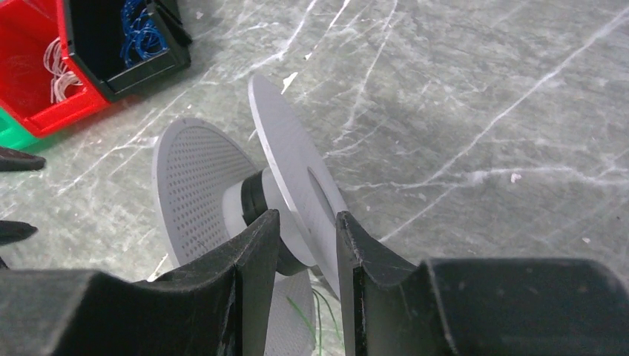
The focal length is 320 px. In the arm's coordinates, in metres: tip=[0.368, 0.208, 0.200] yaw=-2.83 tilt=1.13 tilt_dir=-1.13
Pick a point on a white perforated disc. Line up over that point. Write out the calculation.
White perforated disc: pixel (295, 182)
Going straight down, the gripper lands at: (363, 238)
Offset right in the image ≈ -0.015 m
Offset up in the image ≈ 0.023 m
Image right, in the arm's axes = (cos(yaw), sin(yaw)) = (cos(-2.83), sin(-2.83)) = (-0.952, -0.307)
Image up, in the arm's axes = (-sin(yaw), cos(yaw)) = (0.307, -0.952)
Move = offset right × image right + offset up × image up = -0.015 × (-0.952, -0.307) + 0.023 × (0.307, -0.952) = (0.021, -0.017) m
New position = tip + move = (0.368, 0.208) + (0.021, -0.017) = (0.389, 0.191) m
Length of the move = √(0.021² + (-0.017)²) = 0.027 m
Lined up to begin with (within 0.02 m)? 0.027 ≥ 0.02, so no
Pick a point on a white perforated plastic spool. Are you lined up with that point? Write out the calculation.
White perforated plastic spool: pixel (202, 163)
Going straight down, the gripper lands at: (363, 238)
Offset right in the image ≈ -0.088 m
Offset up in the image ≈ 0.043 m
Image right, in the arm's axes = (cos(yaw), sin(yaw)) = (cos(-2.83), sin(-2.83)) = (-0.952, -0.307)
Image up, in the arm's axes = (-sin(yaw), cos(yaw)) = (0.307, -0.952)
Move = offset right × image right + offset up × image up = -0.088 × (-0.952, -0.307) + 0.043 × (0.307, -0.952) = (0.097, -0.014) m
New position = tip + move = (0.368, 0.208) + (0.097, -0.014) = (0.465, 0.194) m
Length of the move = √(0.097² + (-0.014)²) = 0.098 m
Lined up (within 0.02 m)? 0.098 ≥ 0.02, so no
